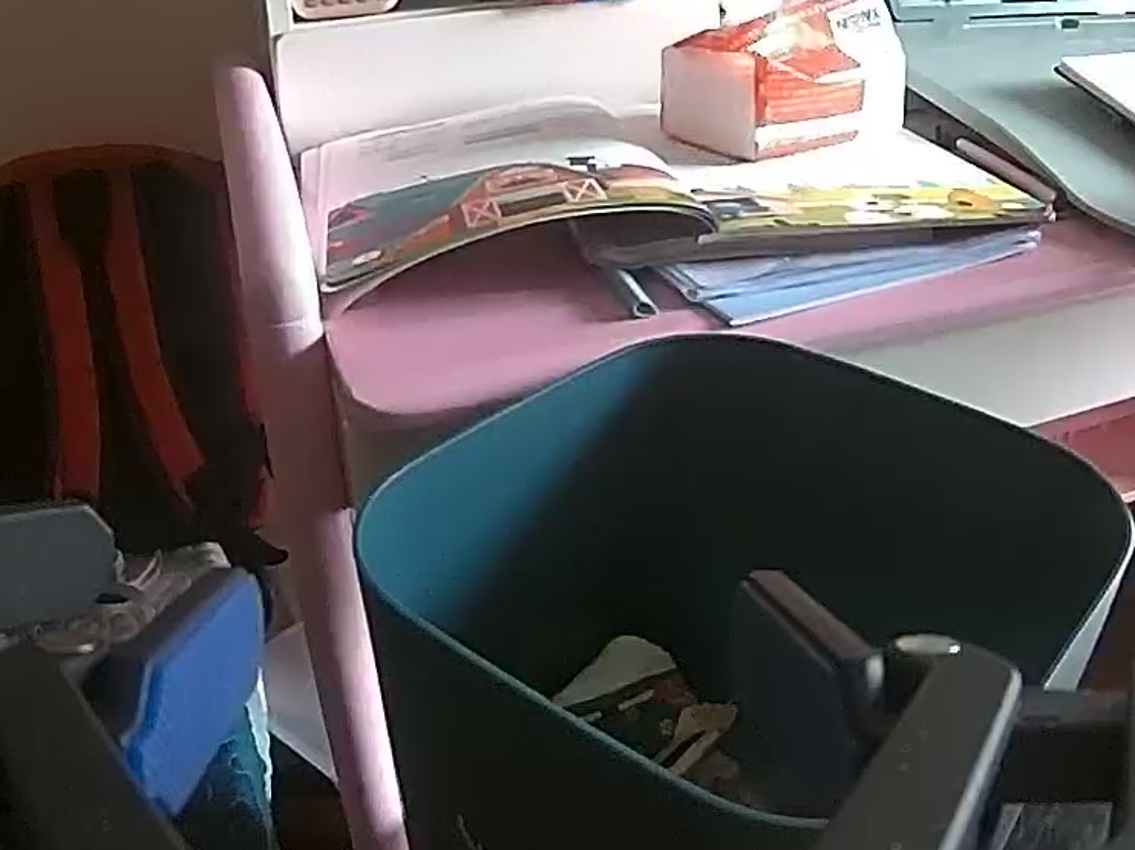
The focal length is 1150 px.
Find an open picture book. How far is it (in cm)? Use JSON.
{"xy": [680, 205], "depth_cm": 52.2}
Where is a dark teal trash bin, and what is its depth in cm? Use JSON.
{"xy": [742, 496], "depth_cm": 48.6}
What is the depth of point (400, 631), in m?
0.327
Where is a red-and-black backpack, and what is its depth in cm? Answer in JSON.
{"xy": [98, 313], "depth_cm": 89.9}
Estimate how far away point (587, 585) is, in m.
0.493
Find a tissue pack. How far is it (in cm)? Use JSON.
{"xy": [780, 75], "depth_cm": 62.8}
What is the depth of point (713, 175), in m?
0.625
